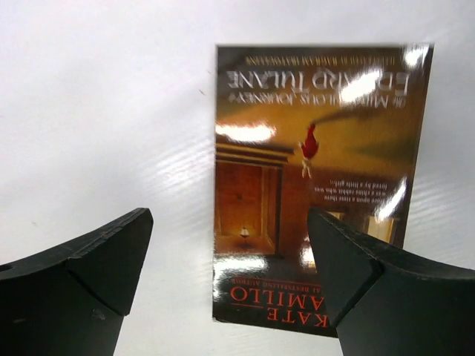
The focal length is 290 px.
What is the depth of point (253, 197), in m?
0.194
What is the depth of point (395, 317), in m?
0.067
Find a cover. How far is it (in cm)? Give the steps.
Position in the image: (319, 124)
Edges: (215, 185), (410, 191)
Span in the image = sqrt((410 - 215)^2 + (191 - 185)^2) = 195 px
True span: about 12.4 cm
Distance = focal length * true span / span in the image = 290 * 12.4 / 195 = 18.4 cm
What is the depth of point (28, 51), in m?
0.211
